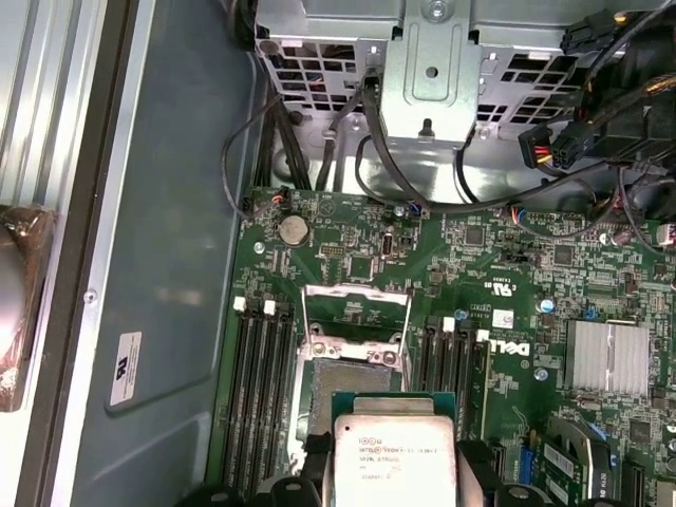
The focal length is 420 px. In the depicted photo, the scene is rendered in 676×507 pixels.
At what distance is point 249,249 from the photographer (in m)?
0.28

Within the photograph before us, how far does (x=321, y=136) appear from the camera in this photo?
29.6 cm

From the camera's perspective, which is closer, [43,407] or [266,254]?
[43,407]

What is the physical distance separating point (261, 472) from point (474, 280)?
0.622 ft

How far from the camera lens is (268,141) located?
0.962 feet

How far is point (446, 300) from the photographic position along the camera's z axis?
275 mm

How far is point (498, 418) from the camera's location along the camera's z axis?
0.875 ft

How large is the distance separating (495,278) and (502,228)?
0.03 m

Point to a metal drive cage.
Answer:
[429, 63]

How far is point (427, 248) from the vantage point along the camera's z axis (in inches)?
10.98

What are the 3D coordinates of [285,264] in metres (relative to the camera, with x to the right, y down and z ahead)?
(-0.035, 0.004, 0.282)

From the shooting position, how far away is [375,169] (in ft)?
0.94

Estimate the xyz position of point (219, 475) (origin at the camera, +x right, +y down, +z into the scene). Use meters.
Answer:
(-0.079, 0.143, 0.274)

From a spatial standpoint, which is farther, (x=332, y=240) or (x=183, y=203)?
(x=332, y=240)

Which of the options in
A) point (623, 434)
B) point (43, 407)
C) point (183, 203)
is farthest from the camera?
point (623, 434)

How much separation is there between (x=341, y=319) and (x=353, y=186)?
0.09m

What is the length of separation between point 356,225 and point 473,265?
82 mm

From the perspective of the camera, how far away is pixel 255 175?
0.29 meters
